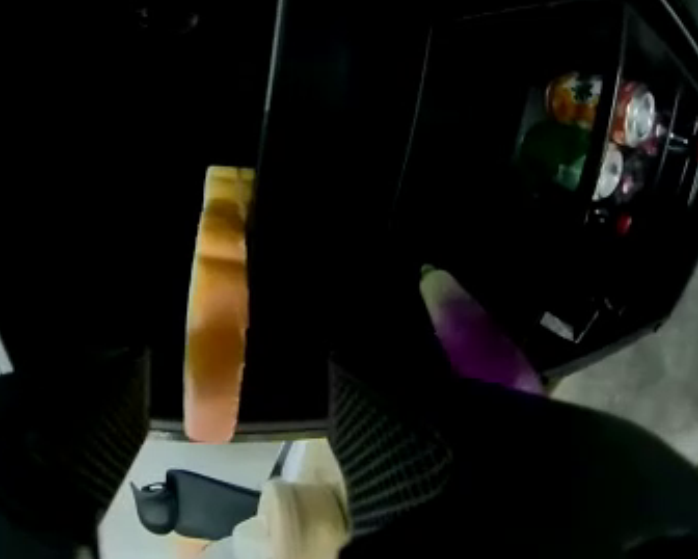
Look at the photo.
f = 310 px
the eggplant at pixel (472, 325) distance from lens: 241 millimetres.
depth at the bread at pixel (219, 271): 106 millimetres.
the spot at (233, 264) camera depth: 112 millimetres.
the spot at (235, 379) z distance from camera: 107 millimetres.
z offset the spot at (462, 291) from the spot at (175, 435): 69 millimetres.
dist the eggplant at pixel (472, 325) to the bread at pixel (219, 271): 194 millimetres.
